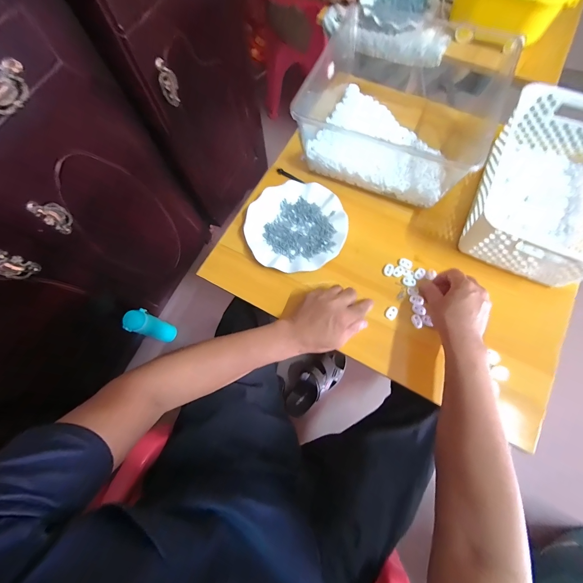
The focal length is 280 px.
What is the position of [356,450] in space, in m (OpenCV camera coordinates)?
(0.118, 0.287, 0.507)

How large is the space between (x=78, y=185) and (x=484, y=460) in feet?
2.599

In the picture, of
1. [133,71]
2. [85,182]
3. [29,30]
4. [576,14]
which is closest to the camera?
[29,30]

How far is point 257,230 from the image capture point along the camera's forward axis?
52.7 centimetres

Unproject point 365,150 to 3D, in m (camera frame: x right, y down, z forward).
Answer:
(0.147, -0.283, 0.564)

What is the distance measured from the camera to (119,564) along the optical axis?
0.690ft

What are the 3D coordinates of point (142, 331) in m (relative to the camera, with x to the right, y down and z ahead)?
(-0.419, 0.113, 0.790)

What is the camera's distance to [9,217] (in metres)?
0.468

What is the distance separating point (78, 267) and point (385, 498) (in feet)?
2.614

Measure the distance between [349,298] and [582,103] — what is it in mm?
507

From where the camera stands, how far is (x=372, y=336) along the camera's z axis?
1.554ft

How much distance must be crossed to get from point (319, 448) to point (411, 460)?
16.7 cm

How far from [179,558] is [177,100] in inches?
30.04

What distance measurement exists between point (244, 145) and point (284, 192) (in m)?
0.538

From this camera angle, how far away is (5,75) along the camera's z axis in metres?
0.386

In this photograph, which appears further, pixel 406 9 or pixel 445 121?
pixel 406 9

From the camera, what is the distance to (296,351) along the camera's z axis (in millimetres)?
430

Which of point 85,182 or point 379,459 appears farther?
point 85,182

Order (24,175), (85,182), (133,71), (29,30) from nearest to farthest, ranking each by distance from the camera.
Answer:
(29,30) → (24,175) → (133,71) → (85,182)

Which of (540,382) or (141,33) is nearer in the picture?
(540,382)

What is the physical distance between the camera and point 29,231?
502 mm

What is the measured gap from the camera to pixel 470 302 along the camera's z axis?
396mm

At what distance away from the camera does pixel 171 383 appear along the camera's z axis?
1.163ft
